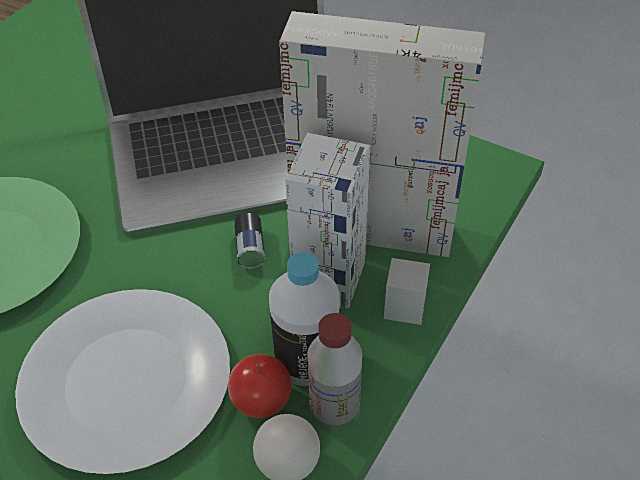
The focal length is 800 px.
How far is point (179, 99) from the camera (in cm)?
112.0
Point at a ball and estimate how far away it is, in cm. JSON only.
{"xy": [286, 448], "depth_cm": 73.7}
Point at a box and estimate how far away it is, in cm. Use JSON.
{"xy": [330, 207], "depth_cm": 79.6}
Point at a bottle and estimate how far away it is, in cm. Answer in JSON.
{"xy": [300, 312], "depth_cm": 76.2}
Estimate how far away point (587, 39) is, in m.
2.664
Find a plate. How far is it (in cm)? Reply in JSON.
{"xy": [122, 381], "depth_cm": 85.2}
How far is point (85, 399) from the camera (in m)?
0.838
